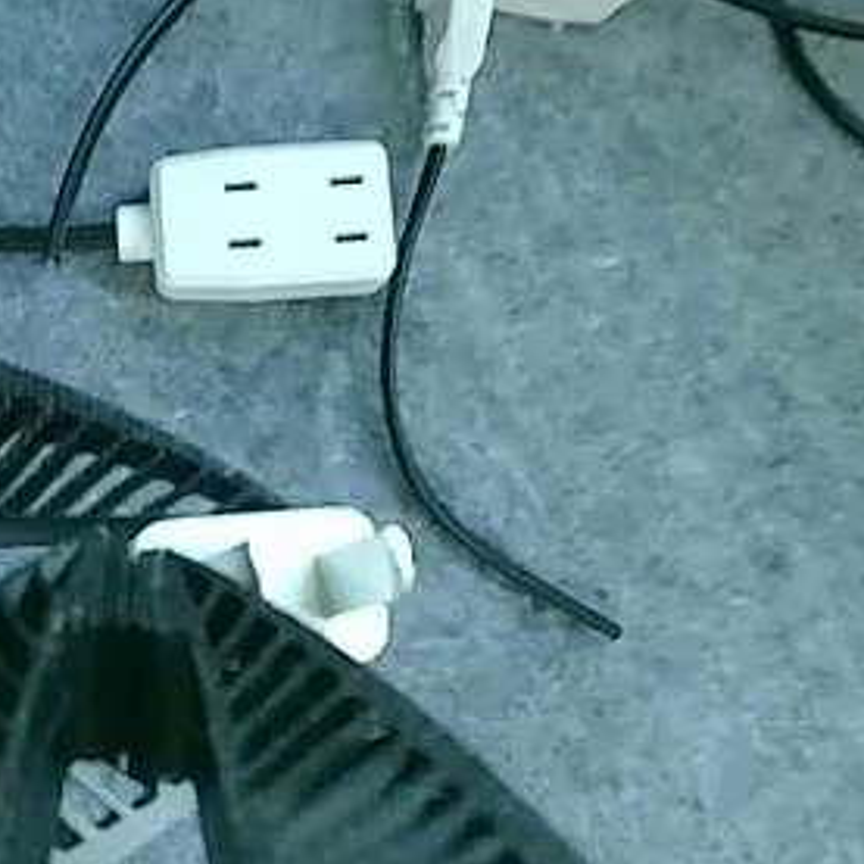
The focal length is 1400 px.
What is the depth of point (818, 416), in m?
0.318
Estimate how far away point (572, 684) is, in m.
0.296
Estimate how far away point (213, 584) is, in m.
0.115
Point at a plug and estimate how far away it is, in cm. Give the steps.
Pixel: (285, 223)
Edges: (120, 233), (391, 214)
Size in pixels = √((391 - 120)² + (233 - 214)²) = 272 px
True size ≈ 5.5 cm
Distance = focal length · true size / size in pixels = 1400 · 5.5 / 272 = 28.3 cm
